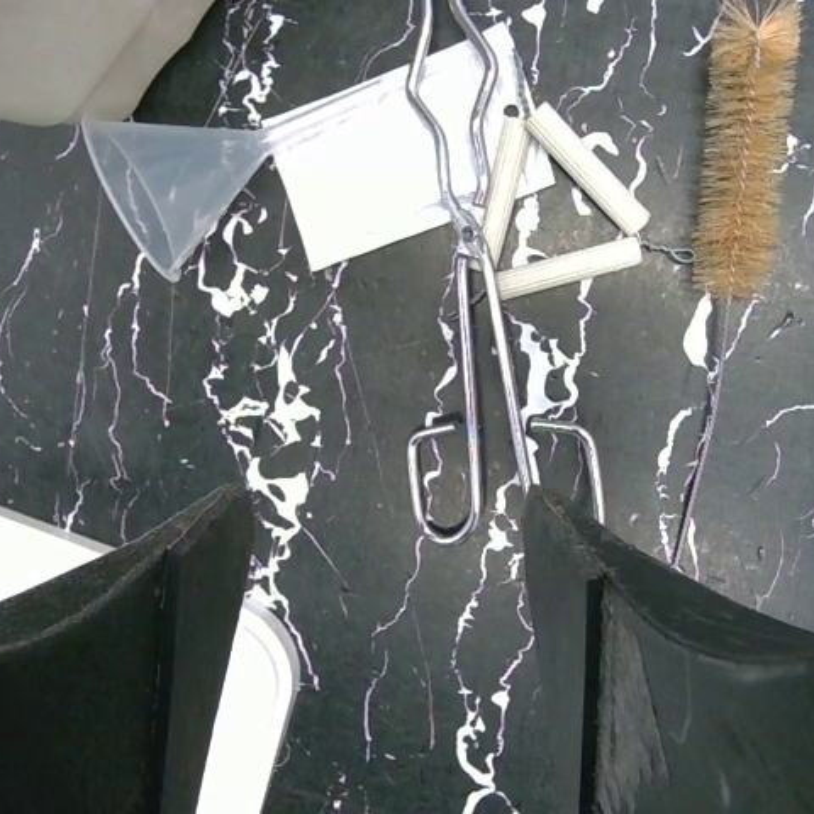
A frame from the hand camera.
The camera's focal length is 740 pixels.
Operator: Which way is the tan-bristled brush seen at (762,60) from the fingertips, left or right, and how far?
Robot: Right 11.7 cm
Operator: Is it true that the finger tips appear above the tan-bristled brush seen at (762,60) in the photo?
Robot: No
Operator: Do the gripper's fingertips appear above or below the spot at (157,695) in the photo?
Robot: Above
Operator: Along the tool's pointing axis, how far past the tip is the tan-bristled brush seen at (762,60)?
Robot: 14.9 cm
